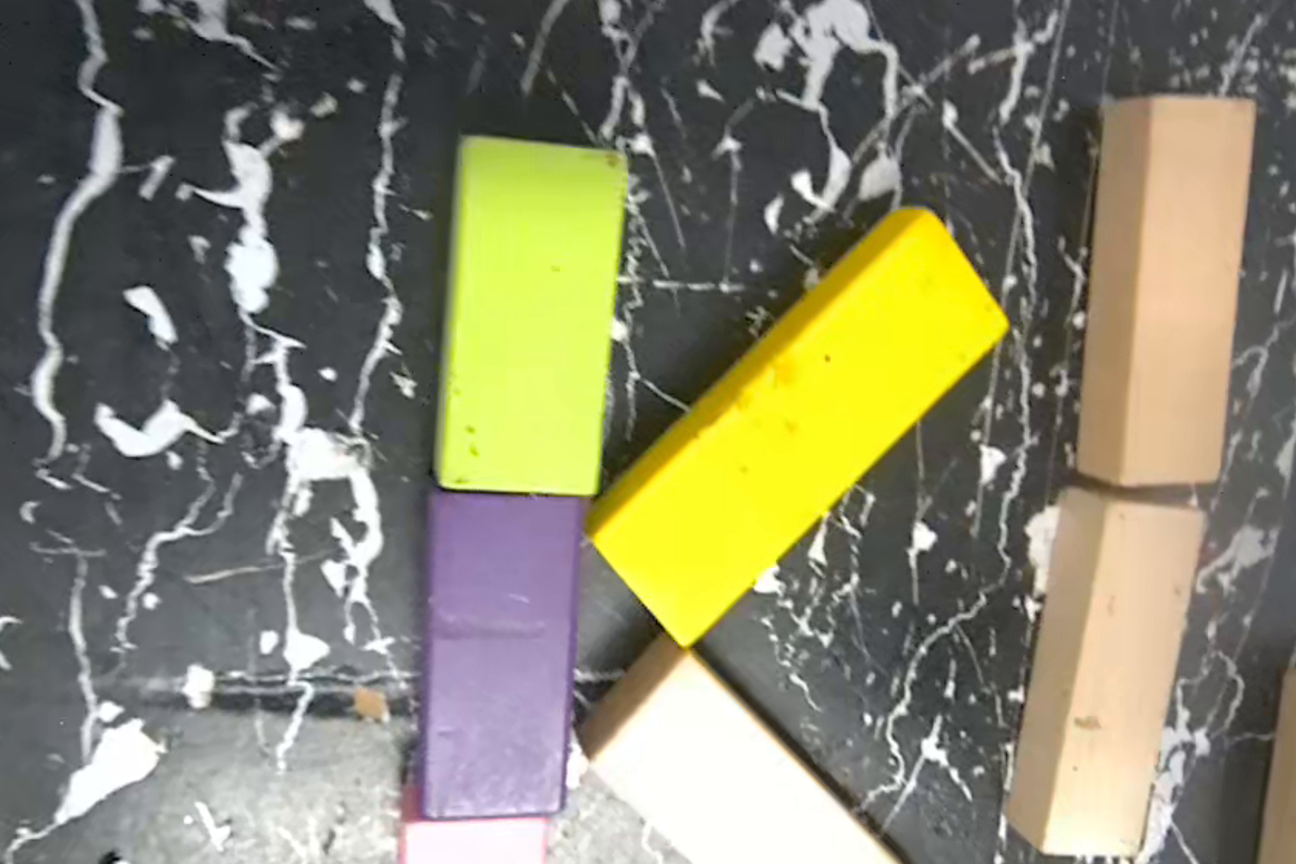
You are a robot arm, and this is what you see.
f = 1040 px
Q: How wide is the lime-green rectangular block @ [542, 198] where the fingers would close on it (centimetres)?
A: That'd be about 3.0 centimeters.
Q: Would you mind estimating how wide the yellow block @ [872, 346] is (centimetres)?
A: Roughly 3.2 centimeters.
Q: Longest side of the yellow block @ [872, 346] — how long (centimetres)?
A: I'd guess 9.0 centimeters.
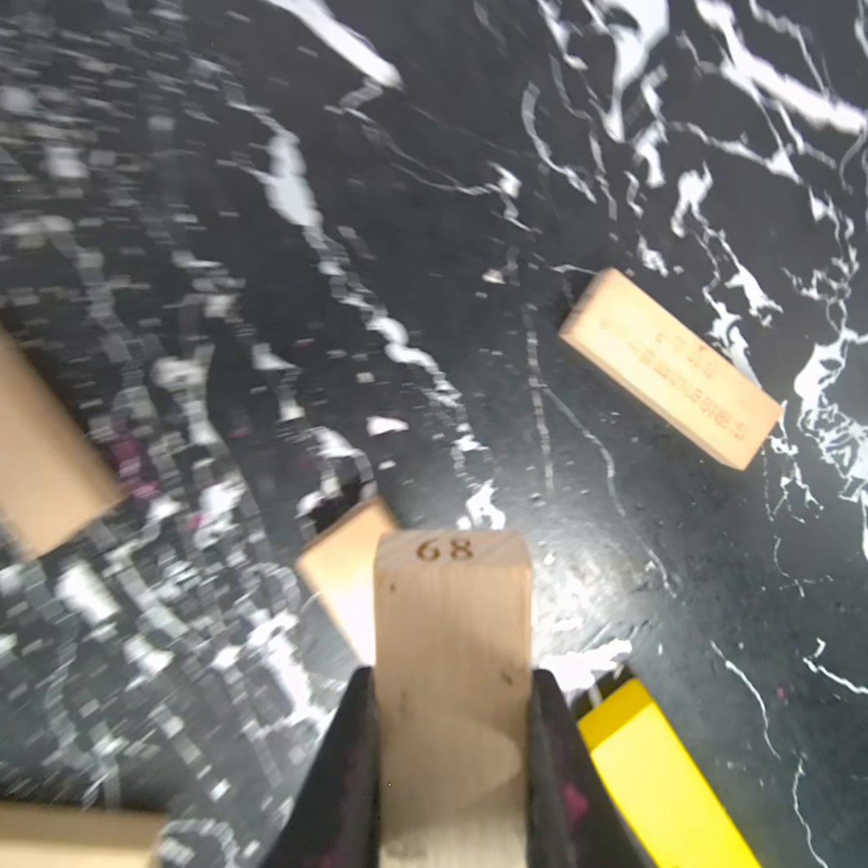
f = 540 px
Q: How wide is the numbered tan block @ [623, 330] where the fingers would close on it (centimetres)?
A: That'd be about 2.7 centimeters.
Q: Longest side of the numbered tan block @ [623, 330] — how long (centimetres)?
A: I'd guess 7.8 centimeters.
